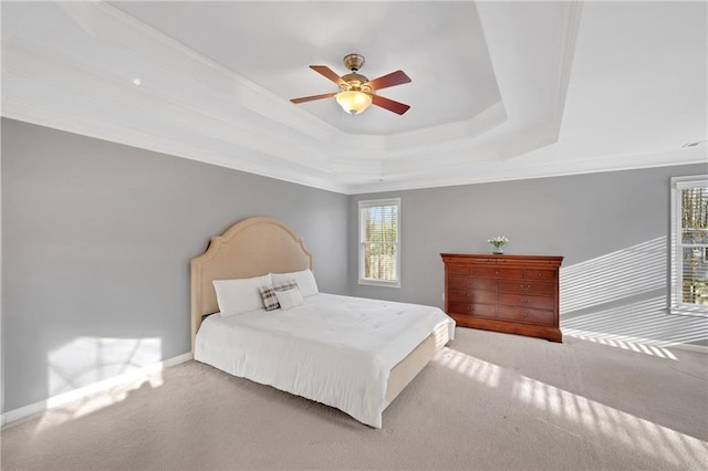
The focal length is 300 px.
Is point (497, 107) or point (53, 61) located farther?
point (497, 107)

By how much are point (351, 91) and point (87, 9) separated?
162 centimetres

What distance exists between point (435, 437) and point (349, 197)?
470 cm

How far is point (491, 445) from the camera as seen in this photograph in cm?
203

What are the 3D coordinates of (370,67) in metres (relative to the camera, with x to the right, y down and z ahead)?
(0.13, -1.39, 2.50)

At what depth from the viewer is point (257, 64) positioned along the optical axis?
7.97 ft

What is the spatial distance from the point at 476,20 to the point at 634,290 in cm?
401

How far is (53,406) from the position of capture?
2457 millimetres

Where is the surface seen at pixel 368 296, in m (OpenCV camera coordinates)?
(0.30, 1.21, 5.96)

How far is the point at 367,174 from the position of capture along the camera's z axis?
16.3 ft

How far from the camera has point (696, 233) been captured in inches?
144

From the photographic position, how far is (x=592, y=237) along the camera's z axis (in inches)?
162

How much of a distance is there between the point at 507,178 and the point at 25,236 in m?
5.52

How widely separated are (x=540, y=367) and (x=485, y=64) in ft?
9.89

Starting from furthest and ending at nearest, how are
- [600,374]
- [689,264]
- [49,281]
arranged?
1. [689,264]
2. [600,374]
3. [49,281]

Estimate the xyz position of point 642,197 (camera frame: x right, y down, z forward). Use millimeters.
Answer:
(3665, -485, 3836)

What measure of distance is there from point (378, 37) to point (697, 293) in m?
4.74

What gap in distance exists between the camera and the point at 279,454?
76.6 inches

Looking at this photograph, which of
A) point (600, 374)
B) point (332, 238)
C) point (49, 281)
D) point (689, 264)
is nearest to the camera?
point (49, 281)

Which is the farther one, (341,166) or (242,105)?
(341,166)

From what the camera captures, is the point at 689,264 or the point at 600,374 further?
the point at 689,264

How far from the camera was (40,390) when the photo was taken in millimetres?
2402

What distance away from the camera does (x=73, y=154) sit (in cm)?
261
